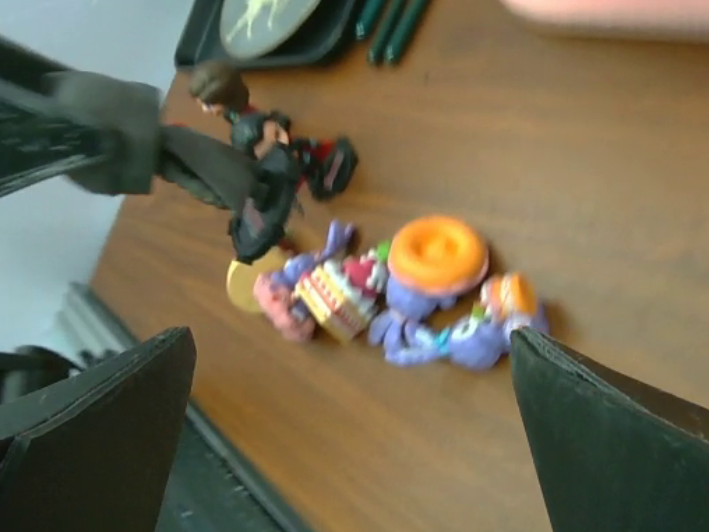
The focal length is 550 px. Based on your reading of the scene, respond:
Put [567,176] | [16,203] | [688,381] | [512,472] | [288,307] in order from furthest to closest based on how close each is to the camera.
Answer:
[16,203]
[288,307]
[567,176]
[512,472]
[688,381]

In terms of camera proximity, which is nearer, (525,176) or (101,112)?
(101,112)

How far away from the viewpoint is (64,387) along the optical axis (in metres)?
0.098

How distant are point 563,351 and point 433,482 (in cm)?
24.3

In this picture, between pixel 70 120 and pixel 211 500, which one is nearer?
pixel 70 120

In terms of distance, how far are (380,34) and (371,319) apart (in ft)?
0.810

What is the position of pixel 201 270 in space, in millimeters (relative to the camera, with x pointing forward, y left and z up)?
(578, 161, -4)

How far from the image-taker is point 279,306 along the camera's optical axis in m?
0.395

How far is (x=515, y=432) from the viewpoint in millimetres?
306

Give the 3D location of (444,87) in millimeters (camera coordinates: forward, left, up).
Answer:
(413, -68, 134)

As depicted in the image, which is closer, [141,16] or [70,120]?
[70,120]

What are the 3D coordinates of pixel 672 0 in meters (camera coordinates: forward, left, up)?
(0.281, -0.164, 0.137)

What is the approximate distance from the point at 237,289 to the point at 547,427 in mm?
354

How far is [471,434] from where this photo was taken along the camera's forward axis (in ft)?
1.062

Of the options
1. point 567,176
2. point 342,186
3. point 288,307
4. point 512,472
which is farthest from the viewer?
point 342,186

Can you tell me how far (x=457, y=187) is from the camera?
379 mm

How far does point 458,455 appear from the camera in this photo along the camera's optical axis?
32.5 centimetres

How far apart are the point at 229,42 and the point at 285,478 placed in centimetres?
47.3

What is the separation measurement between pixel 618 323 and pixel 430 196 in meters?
0.159

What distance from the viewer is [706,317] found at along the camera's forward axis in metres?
0.258

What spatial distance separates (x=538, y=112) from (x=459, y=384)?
0.180 m

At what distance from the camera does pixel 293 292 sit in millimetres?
402

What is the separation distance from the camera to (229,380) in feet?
1.626
